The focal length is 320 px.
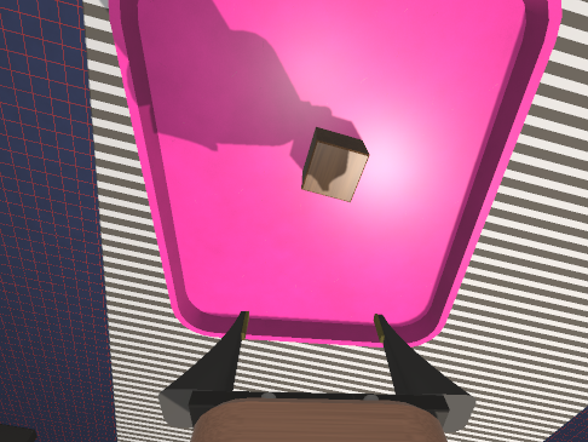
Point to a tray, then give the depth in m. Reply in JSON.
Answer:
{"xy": [260, 112], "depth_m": 0.231}

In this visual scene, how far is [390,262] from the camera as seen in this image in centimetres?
29.4

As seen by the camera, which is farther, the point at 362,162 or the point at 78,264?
the point at 78,264

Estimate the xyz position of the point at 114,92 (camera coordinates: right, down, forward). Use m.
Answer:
(-0.132, -0.094, 0.233)

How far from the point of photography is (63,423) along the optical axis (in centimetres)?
208.6

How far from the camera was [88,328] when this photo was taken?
5.278 ft

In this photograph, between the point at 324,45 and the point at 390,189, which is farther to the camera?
the point at 390,189

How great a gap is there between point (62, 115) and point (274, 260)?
3.785ft

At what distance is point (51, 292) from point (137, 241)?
5.182 feet

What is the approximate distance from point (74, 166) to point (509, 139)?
4.435 feet

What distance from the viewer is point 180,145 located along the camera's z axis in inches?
9.74

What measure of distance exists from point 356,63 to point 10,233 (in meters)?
1.666

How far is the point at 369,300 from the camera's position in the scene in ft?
1.049

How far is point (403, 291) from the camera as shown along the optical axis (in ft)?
1.021

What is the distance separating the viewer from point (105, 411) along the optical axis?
1.989 m

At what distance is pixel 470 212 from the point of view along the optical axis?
25.4cm

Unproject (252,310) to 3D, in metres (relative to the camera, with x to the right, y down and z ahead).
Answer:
(-0.044, 0.094, 0.334)

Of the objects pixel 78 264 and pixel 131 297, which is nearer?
pixel 131 297

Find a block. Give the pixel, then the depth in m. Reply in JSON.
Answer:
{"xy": [334, 165], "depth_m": 0.211}
